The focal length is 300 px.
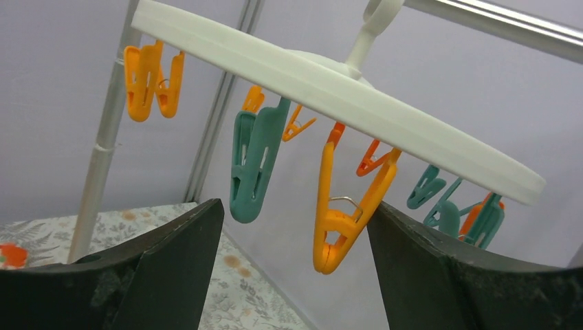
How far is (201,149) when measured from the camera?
0.809 meters

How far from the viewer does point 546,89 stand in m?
0.393

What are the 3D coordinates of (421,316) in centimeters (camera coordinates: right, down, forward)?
(3.6, 4.2, 8.4)

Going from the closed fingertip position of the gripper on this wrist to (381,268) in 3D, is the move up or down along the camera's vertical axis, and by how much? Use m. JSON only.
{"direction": "down", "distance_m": 0.023}

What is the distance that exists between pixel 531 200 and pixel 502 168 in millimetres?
21

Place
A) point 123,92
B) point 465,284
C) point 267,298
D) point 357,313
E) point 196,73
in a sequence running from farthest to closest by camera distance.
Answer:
point 196,73 > point 267,298 > point 357,313 > point 123,92 > point 465,284

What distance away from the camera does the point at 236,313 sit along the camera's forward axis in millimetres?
557

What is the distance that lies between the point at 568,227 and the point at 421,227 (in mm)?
426

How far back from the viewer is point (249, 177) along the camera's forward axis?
135 millimetres

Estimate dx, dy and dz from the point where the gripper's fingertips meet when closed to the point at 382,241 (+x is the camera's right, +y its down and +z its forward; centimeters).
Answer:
(3.7, 1.2, -2.8)

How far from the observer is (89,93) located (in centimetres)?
56.0

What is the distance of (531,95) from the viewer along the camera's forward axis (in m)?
0.403

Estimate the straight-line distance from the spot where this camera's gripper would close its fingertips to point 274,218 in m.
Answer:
0.545

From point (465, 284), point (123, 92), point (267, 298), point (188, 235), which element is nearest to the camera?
point (465, 284)

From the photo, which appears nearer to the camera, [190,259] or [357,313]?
[190,259]

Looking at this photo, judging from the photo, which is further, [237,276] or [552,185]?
[237,276]

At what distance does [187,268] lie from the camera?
103 millimetres

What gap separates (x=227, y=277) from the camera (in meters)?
0.628

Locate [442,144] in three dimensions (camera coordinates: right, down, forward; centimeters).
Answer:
(5.3, -0.9, 10.6)

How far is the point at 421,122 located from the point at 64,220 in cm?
71.2

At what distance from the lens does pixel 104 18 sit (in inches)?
20.33

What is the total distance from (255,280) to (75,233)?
35.9cm

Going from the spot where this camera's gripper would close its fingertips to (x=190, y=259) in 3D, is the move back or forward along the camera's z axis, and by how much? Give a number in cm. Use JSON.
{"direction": "back", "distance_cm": 4.4}

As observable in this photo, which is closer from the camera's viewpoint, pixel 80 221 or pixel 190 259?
pixel 190 259

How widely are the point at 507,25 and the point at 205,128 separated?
0.698 m

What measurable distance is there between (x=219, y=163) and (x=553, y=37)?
28.25 inches

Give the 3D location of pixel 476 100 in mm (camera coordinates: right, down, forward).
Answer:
(273, -101, 441)
